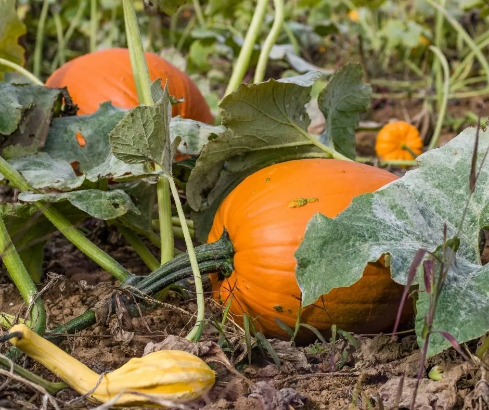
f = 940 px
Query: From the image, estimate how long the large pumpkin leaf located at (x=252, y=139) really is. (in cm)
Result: 24.2
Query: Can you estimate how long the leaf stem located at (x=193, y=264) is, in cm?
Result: 18.8
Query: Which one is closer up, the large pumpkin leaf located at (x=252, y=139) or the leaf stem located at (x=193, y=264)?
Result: leaf stem
